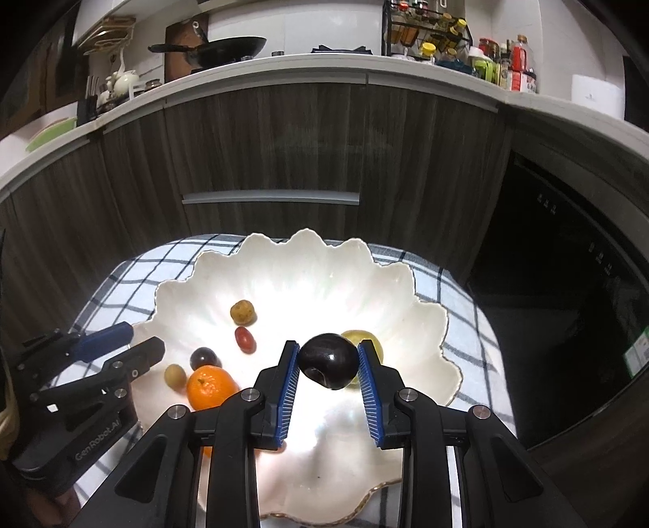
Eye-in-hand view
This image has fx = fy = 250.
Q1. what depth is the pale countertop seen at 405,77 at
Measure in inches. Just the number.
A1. 17.1

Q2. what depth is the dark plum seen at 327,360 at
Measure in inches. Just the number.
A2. 4.1

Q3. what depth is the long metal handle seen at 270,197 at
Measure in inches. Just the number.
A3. 27.4

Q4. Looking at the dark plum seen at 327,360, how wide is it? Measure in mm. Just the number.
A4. 28

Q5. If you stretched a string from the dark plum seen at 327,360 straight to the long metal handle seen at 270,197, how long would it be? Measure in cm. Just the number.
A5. 67.3

